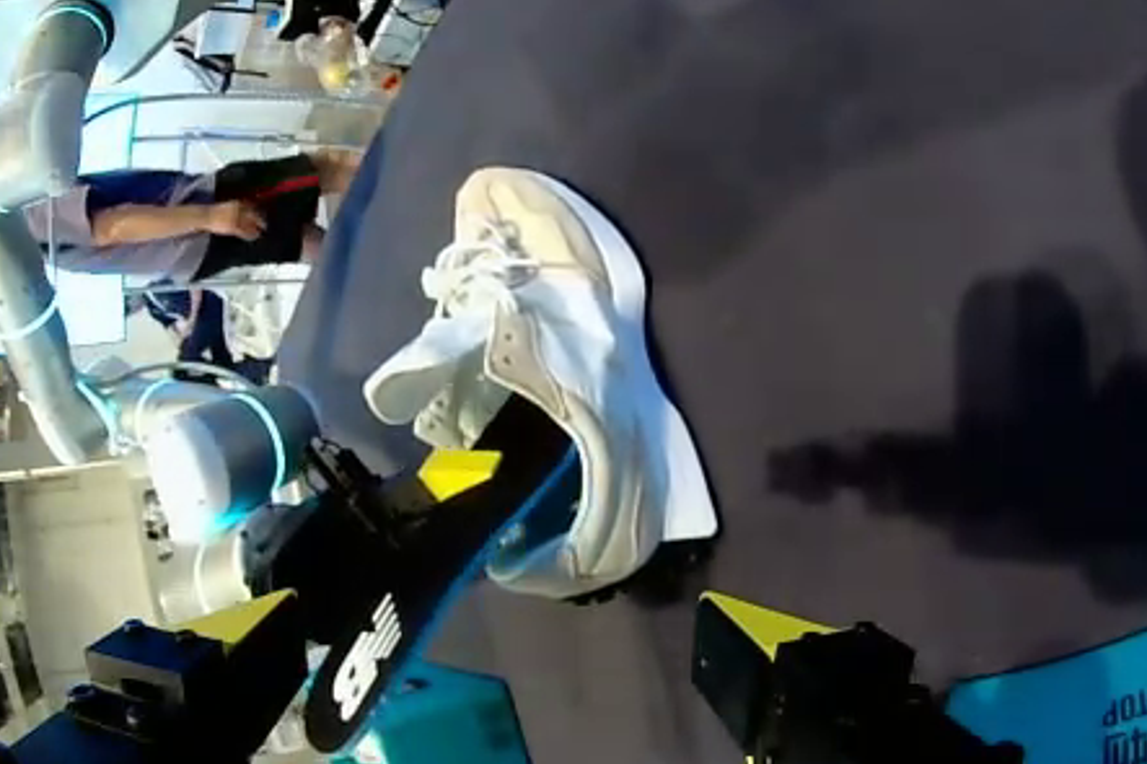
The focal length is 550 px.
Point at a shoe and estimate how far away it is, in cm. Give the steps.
Position in the image: (537, 286)
Opposite edges: (424, 440), (643, 327)
Size in the image = √((643 − 424)² + (440 − 327)²) = 246 px
Physical size ≈ 14.2 cm
Distance = focal length × physical size ÷ size in the image = 550 × 14.2 ÷ 246 = 31.7 cm
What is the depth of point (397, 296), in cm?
59.6
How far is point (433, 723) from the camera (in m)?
0.434
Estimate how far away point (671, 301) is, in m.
0.300
